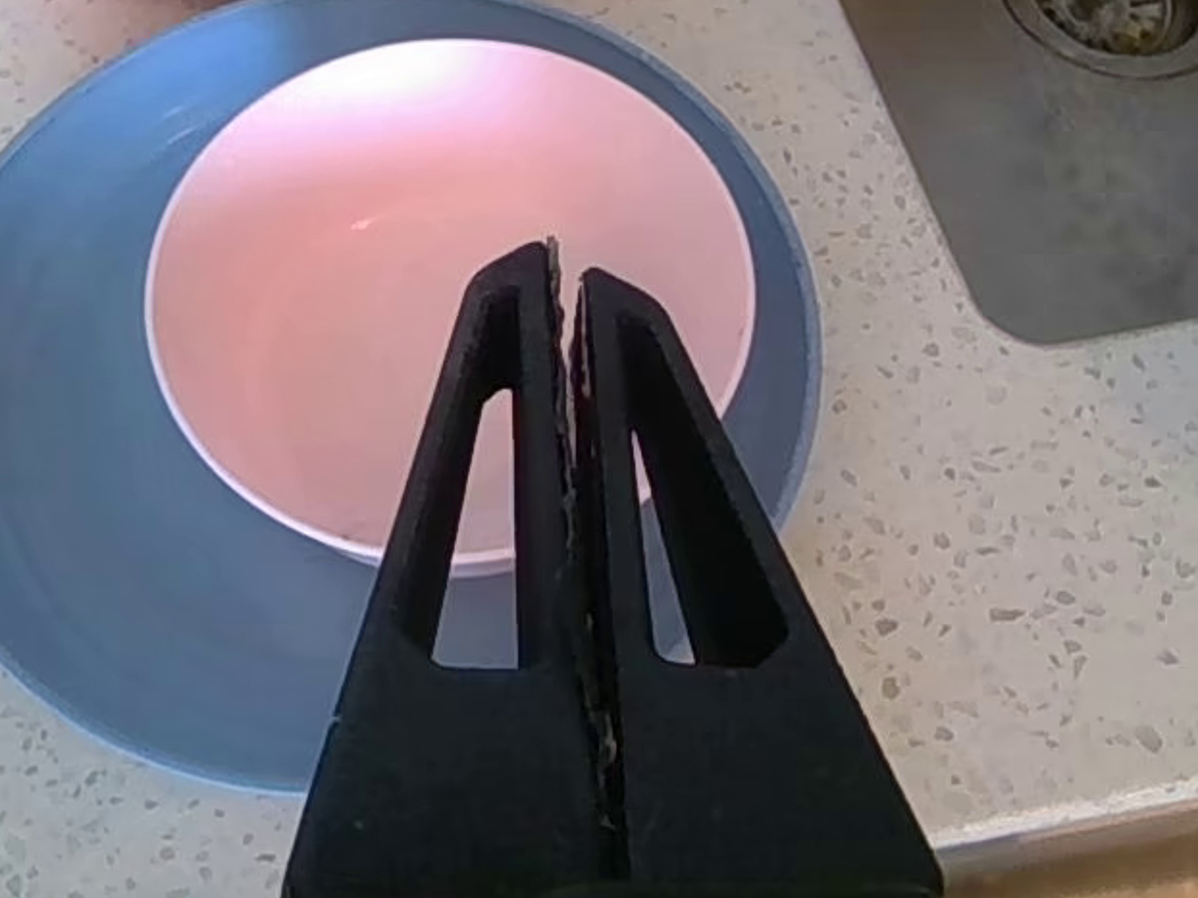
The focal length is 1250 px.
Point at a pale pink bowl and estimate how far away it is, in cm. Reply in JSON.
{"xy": [440, 151], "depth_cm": 28.2}
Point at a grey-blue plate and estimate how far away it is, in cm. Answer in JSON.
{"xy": [158, 607], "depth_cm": 25.9}
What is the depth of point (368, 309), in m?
0.287
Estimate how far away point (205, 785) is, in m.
0.252
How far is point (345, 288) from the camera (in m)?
0.289
